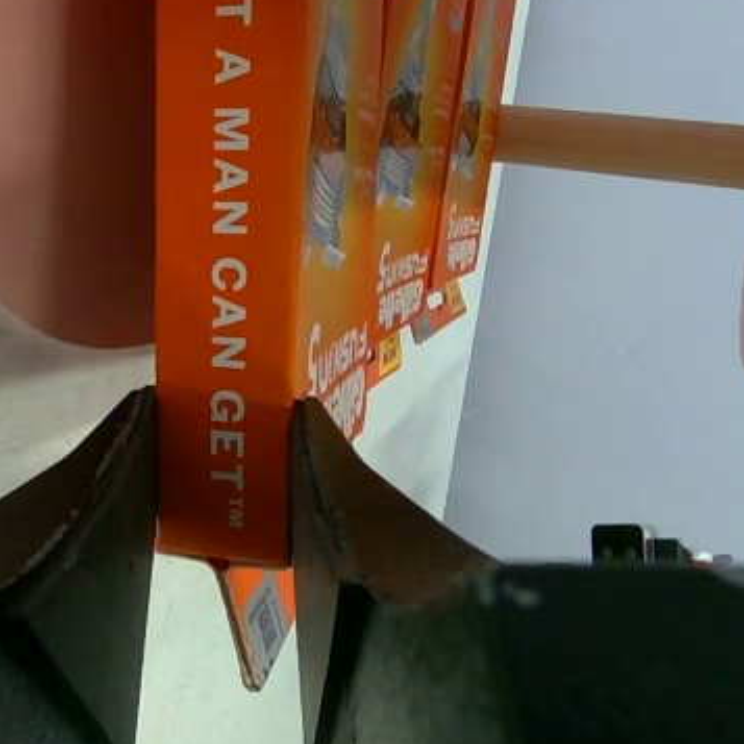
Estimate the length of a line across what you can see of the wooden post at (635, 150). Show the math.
Real span ~ 2.8 cm
Opposite edges: (633, 176), (638, 118)
Span in the image = sqrt((638 - 633)**2 + (176 - 118)**2) = 58 px
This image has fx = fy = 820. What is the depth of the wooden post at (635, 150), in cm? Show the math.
Distance from the camera = focal length * real span / span in the image = 820 * 2.8 / 58 = 39.6 cm
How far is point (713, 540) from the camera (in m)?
0.776
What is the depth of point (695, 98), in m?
0.746
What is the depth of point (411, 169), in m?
0.285
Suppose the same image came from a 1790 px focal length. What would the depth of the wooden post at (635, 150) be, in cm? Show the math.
Distance from the camera = focal length * real span / span in the image = 1790 * 2.8 / 58 = 86.4 cm
